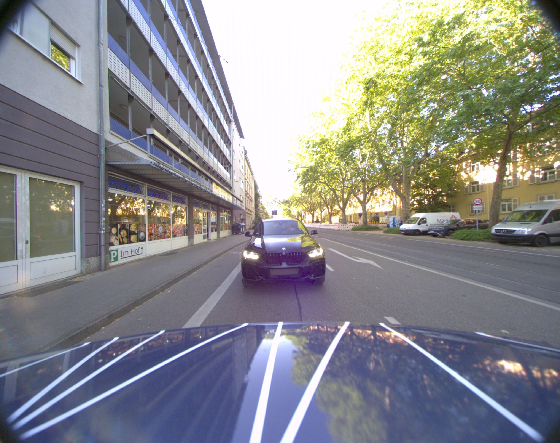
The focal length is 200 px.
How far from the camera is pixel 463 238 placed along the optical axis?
1492 cm

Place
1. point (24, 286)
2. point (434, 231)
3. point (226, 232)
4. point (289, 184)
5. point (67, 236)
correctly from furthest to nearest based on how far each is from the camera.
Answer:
point (289, 184)
point (226, 232)
point (434, 231)
point (67, 236)
point (24, 286)

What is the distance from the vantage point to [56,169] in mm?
4550

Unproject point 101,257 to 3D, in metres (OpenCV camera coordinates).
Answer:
(-5.08, 0.94, 5.56)

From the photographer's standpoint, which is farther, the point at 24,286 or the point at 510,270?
the point at 510,270

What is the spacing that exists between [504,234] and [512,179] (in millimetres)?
18493

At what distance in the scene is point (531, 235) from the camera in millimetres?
10786

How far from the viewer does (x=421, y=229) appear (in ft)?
65.9

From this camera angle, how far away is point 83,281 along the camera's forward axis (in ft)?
16.8

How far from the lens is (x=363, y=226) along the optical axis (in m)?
33.9

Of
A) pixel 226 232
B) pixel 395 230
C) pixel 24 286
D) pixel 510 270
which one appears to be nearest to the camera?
pixel 24 286

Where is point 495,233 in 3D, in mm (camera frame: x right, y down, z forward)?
(13312, 616, 12217)

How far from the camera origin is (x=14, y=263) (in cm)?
388

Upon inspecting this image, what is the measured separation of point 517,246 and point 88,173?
68.2 feet

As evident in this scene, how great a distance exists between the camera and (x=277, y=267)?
13.2 ft

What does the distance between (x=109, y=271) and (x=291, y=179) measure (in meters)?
74.1

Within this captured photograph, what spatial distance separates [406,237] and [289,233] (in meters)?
18.3

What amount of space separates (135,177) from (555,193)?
34.6 m

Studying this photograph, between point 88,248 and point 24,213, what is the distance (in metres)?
1.52

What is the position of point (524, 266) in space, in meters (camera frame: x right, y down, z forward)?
(8.11, 1.43, 6.57)

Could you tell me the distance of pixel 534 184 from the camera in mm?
20910

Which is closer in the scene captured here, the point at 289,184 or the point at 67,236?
the point at 67,236

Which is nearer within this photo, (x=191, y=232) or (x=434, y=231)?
(x=191, y=232)
